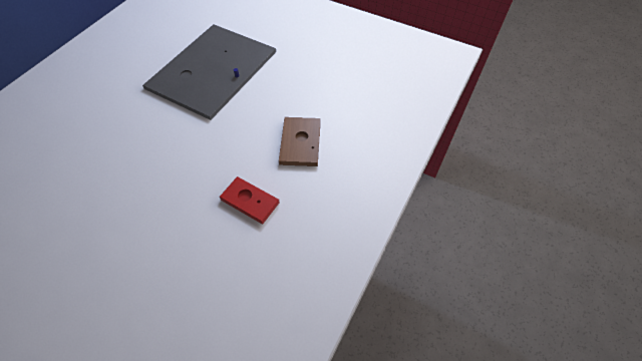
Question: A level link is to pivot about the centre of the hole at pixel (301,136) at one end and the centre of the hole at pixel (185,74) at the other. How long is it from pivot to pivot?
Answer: 0.243 meters

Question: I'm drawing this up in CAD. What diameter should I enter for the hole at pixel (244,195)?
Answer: 0.020 meters

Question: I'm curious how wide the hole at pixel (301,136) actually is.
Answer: 0.020 meters

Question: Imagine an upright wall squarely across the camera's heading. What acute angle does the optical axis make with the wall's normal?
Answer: 57°

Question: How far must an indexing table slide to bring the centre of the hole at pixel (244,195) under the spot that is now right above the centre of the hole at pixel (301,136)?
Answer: 0.128 meters

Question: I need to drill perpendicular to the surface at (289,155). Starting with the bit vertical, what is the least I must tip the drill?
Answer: 1°

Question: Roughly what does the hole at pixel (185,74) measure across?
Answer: 0.020 meters

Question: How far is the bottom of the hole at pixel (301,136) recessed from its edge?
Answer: 0.006 meters

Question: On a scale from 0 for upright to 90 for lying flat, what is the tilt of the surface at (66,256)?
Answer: 90°

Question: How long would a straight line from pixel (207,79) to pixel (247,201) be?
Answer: 0.254 meters

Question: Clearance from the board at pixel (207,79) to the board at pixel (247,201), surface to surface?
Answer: 0.126 meters

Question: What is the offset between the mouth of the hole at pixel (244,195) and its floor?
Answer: 0.006 meters

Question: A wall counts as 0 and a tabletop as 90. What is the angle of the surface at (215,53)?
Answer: 90°

